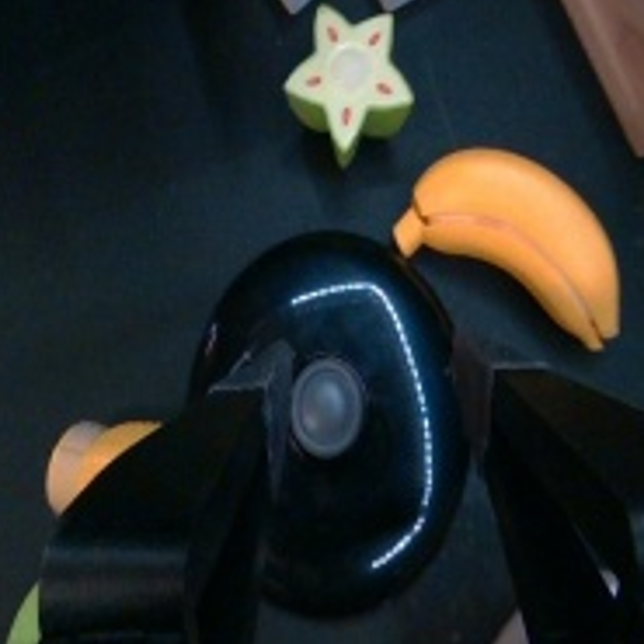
the surface at x=280, y=301 → the surface at x=19, y=46 length: 15.6 cm
depth to the surface at x=562, y=245: 20.0 cm
estimated 3D distance, the surface at x=562, y=245 to the surface at x=130, y=308: 17.1 cm
viewer distance to the surface at x=130, y=308: 22.6 cm
straight-line distance the surface at x=534, y=196 to the surface at x=429, y=426: 7.6 cm
